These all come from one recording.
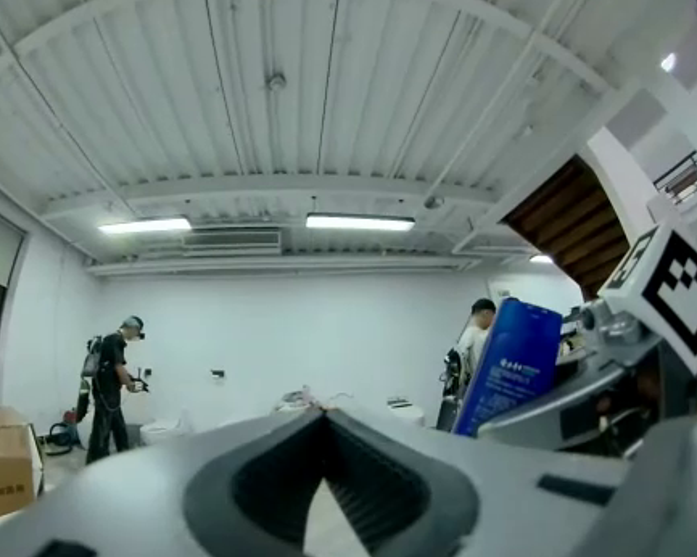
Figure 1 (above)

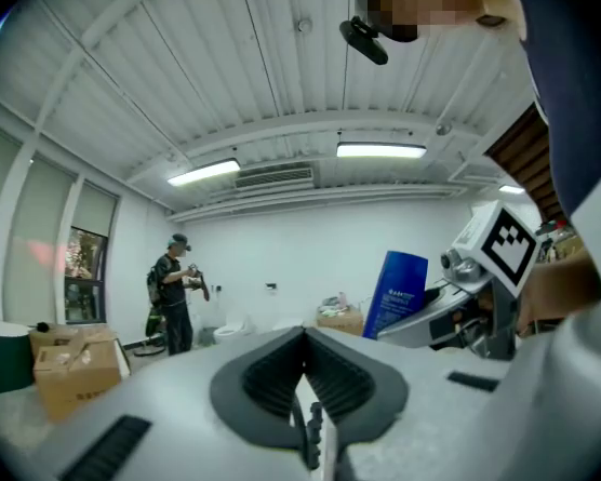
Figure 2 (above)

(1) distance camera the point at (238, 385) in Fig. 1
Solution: About 2.86 m from the camera.
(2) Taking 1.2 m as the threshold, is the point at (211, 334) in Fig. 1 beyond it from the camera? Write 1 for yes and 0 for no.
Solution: 1
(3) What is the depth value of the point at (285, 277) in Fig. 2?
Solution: Looks like 2.80 m.
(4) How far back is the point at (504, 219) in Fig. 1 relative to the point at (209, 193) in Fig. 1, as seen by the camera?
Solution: 0.95 m behind.
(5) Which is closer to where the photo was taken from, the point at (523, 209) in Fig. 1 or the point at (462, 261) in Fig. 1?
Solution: I'd say the point at (523, 209) in Fig. 1.
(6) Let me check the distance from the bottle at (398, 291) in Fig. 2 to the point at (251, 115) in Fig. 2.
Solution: Around 2.14 m, point to point.
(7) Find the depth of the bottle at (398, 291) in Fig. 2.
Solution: About 0.15 m.
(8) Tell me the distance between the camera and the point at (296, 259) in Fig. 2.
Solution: Looks like 2.85 m.
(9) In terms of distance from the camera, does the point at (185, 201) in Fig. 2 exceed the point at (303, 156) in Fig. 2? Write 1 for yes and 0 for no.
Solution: 1
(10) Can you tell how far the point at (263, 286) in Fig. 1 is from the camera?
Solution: 3.42 m from the camera.
